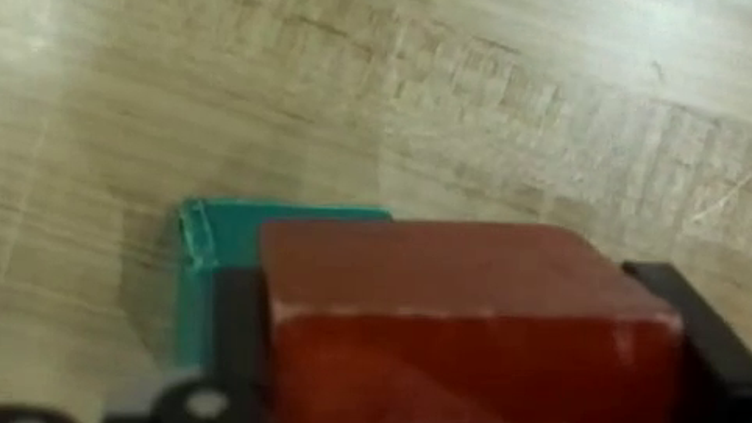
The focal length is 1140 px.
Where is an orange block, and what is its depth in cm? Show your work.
Pixel: (490, 306)
Opposite edges: (268, 285), (679, 368)
Size in pixels = √((679 − 268)² + (368 − 285)²) = 419 px
Physical size ≈ 5.1 cm
Depth = focal length × physical size / size in pixels = 1140 × 5.1 / 419 = 13.9 cm
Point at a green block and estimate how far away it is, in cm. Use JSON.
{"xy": [219, 223], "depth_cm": 22.7}
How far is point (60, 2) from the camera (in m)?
0.232
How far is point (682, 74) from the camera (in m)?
0.249
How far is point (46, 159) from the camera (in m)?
0.240
